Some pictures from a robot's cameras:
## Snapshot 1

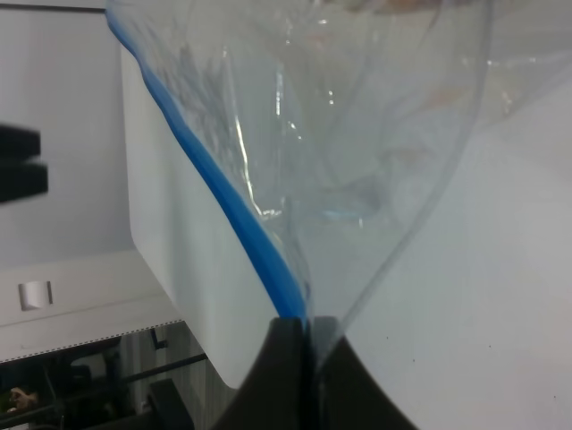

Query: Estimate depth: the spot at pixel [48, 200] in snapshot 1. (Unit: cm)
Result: 74.2
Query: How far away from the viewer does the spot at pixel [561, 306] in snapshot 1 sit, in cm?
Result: 20.2
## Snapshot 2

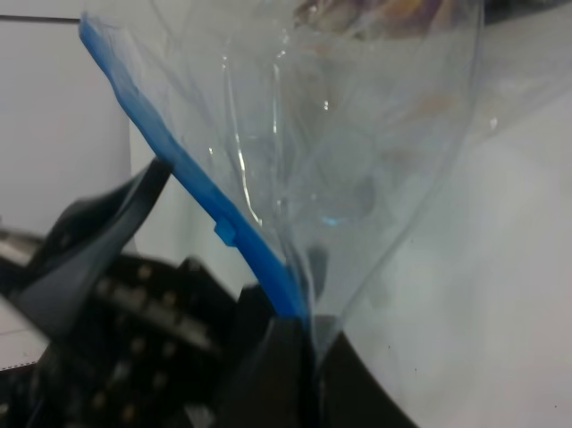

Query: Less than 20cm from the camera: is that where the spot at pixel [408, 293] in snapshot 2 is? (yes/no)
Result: no
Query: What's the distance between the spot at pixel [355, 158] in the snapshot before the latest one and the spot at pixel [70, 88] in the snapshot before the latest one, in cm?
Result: 49.9
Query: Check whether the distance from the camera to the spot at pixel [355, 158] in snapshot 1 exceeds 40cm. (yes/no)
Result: no
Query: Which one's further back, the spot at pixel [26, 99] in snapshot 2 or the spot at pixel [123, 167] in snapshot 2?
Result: spot at pixel [123, 167] in snapshot 2
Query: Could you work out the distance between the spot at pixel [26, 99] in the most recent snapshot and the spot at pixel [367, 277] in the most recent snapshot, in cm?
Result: 54.1
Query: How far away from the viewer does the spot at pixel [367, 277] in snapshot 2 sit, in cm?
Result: 29.1
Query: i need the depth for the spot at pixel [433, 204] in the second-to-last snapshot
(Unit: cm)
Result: 26.0
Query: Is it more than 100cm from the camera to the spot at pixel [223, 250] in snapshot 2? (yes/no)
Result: no
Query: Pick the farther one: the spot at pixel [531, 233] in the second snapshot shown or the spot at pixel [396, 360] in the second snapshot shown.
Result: spot at pixel [396, 360] in the second snapshot shown
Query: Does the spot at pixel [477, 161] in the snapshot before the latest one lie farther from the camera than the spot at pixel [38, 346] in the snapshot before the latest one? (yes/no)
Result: no
